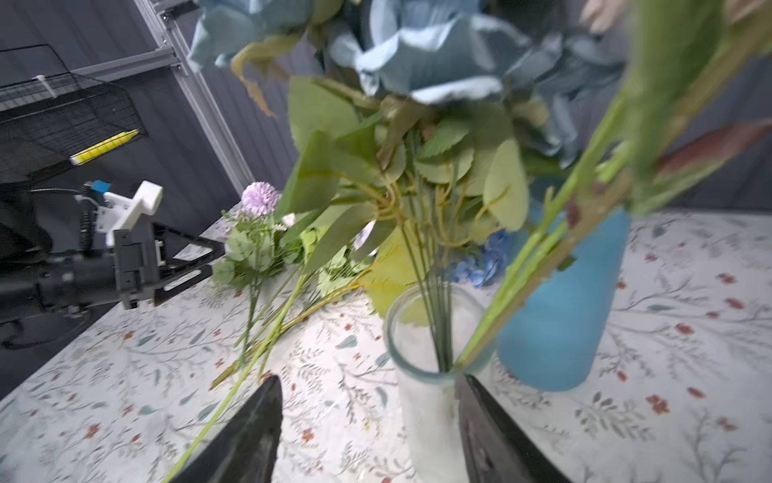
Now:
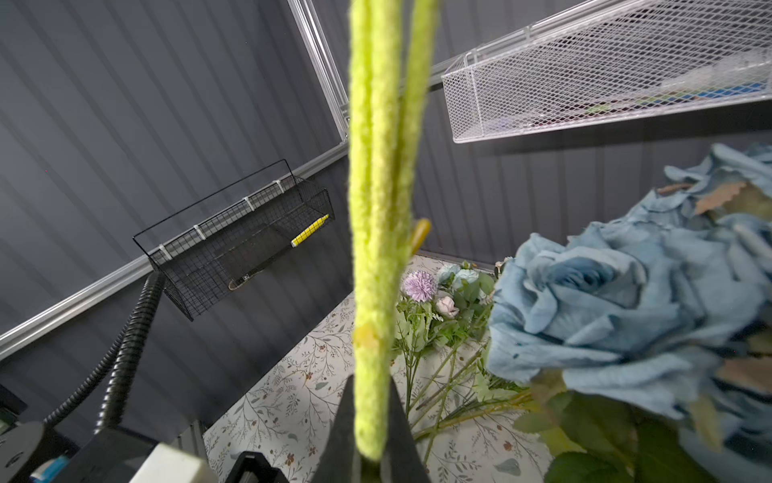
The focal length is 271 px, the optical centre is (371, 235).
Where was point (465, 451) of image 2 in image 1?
[310, 344]
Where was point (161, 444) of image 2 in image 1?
moved
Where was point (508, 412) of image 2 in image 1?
[350, 300]
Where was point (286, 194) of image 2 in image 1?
[63, 102]
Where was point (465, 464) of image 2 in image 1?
[309, 355]
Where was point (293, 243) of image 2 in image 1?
[75, 160]
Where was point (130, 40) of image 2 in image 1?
out of view
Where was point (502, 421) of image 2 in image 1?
[345, 309]
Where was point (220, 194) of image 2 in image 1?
out of view
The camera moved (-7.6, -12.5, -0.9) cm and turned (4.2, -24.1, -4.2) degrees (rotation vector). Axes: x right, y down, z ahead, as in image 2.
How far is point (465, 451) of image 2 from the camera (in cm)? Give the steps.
In image 1: (310, 344)
Lens distortion: small, but non-square pixels can throw off triangulation
Depth ≈ 41.2 cm
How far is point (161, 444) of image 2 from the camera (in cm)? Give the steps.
In image 1: it moved, so can't triangulate
Depth ≈ 10.4 cm
